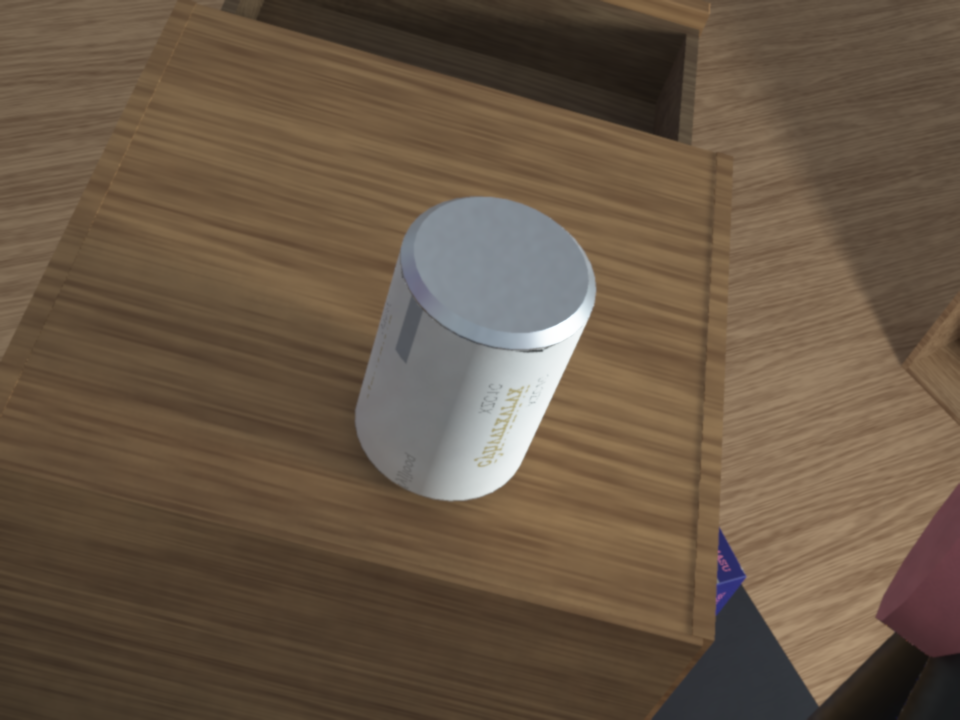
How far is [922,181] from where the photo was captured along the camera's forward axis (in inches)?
107.47

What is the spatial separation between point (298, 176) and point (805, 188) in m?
2.112

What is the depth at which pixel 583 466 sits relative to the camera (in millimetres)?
591

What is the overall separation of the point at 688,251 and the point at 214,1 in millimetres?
2058

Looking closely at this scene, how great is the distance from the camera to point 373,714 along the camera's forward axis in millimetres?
642

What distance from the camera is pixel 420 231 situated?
0.500 metres

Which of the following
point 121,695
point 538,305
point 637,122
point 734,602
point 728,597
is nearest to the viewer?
point 538,305

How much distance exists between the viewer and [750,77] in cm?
280.7

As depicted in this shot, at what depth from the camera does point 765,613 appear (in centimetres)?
201.1

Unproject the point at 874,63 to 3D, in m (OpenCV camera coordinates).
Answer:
(0.848, -0.637, 2.942)

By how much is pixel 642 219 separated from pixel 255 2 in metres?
0.292

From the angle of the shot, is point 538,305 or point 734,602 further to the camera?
point 734,602

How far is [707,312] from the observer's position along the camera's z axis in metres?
0.666

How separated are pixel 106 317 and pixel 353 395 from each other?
110mm

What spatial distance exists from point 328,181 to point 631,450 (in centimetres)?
19.7

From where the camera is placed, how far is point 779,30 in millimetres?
2934

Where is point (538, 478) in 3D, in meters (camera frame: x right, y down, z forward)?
(0.025, 0.050, 0.582)

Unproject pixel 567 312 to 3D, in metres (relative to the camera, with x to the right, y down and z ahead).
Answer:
(0.032, -0.017, 0.493)

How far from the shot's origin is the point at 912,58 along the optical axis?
9.804 ft

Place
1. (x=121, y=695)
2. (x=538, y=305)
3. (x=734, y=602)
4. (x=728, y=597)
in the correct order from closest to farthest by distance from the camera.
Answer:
(x=538, y=305) < (x=121, y=695) < (x=728, y=597) < (x=734, y=602)

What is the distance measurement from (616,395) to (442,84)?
20.9 cm

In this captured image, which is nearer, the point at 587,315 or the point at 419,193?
the point at 587,315
